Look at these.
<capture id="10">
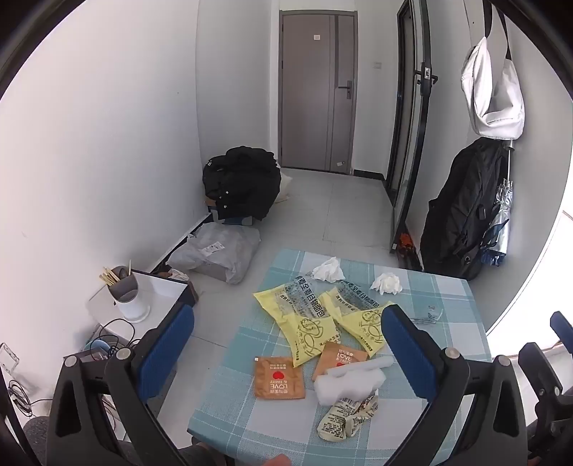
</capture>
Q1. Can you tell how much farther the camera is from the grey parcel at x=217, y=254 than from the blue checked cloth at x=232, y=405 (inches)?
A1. 28.4 inches, approximately.

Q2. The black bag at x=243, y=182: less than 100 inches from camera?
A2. Yes

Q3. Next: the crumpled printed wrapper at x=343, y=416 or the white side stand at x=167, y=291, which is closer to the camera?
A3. Pretty sure it's the crumpled printed wrapper.

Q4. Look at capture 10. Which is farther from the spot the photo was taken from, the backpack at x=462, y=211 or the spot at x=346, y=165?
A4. The spot at x=346, y=165 is the farther one.

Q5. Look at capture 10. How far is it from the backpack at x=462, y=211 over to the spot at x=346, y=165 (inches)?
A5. I'd say 82.6 inches.

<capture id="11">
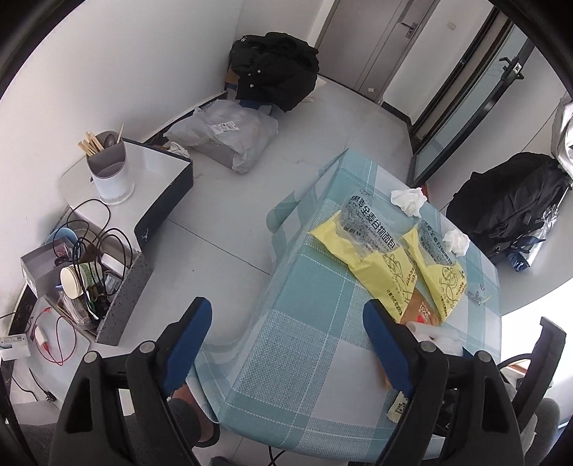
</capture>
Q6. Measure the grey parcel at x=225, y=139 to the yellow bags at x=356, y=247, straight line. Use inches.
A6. About 26.1 inches.

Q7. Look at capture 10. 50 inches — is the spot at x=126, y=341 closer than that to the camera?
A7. Yes

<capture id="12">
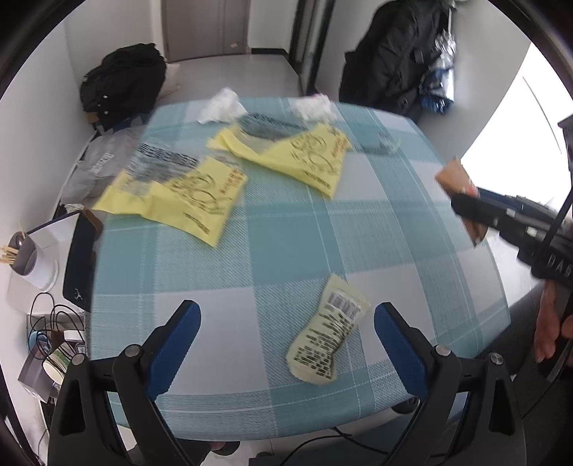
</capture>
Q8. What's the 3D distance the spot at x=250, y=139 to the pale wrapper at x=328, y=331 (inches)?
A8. About 7.3 inches, straight-line.

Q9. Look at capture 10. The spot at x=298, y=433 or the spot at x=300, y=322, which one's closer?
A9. Looks like the spot at x=298, y=433.

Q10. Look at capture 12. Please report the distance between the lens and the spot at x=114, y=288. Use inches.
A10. Maybe 5.1 inches.

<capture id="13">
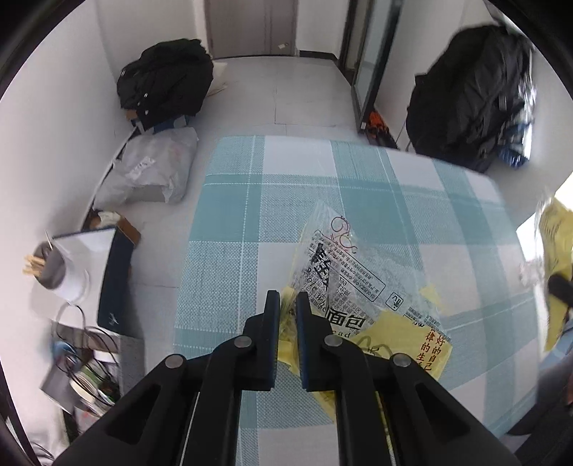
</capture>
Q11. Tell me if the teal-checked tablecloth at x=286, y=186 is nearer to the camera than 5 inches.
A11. No

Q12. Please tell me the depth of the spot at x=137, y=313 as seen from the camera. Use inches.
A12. Somewhere near 19.9 inches.

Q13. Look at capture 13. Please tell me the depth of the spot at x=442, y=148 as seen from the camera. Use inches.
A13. 15.1 inches or so.

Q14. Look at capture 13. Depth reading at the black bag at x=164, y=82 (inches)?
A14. Maybe 22.9 inches.

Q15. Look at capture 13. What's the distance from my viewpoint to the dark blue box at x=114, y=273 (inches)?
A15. Estimated at 15.4 inches.

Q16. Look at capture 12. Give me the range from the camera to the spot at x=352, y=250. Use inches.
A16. Around 7.0 inches.

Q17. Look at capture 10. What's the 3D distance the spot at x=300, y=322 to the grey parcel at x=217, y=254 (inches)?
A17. 27.8 inches

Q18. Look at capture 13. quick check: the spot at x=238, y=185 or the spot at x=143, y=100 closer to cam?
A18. The spot at x=238, y=185, it seems.

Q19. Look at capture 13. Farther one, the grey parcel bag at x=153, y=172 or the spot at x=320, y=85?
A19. The spot at x=320, y=85.

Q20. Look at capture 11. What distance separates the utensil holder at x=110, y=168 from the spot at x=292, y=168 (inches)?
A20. About 27.4 inches apart.

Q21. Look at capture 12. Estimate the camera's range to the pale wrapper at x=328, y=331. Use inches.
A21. The pale wrapper at x=328, y=331 sits about 5.1 inches away.

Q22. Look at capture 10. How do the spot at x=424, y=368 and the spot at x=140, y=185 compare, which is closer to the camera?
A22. Looks like the spot at x=424, y=368.

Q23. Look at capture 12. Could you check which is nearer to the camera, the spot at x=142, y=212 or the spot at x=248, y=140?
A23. Pretty sure it's the spot at x=142, y=212.

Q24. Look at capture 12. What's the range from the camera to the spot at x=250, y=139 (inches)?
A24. It's 8.1 inches away.

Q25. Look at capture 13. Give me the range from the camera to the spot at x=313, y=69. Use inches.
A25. The spot at x=313, y=69 sits about 56.7 inches away.

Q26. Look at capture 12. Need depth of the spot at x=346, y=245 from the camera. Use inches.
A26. I'd estimate 7.1 inches.

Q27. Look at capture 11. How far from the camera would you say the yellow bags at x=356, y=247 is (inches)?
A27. 8.0 inches from the camera.

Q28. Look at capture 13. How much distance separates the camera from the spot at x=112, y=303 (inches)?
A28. The camera is 14.4 inches from the spot at x=112, y=303.

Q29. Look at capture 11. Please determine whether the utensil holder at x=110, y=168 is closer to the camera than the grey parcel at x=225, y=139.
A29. Yes

